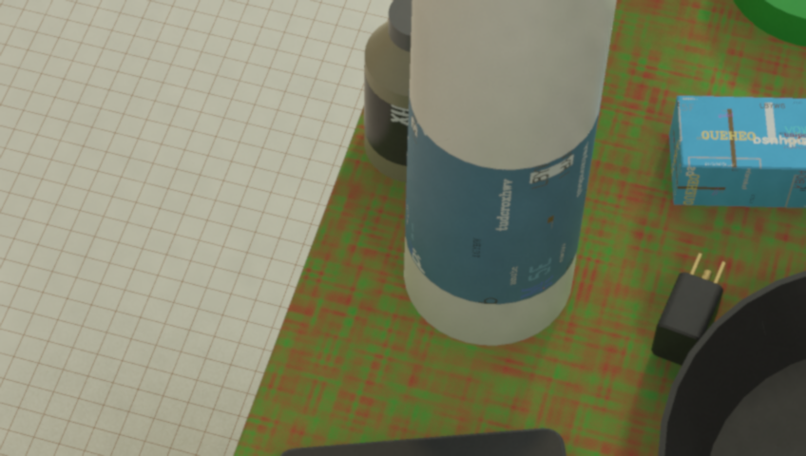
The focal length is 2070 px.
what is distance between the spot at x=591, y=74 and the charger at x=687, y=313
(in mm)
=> about 185 mm
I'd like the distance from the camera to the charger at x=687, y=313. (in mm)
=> about 1034 mm
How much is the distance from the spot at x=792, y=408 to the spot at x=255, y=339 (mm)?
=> about 1082 mm
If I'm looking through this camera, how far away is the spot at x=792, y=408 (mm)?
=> about 1036 mm
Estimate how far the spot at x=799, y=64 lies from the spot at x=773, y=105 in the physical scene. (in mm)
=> about 73 mm
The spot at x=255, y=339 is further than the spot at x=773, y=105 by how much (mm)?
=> about 963 mm
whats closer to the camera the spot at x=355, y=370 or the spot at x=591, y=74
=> the spot at x=591, y=74
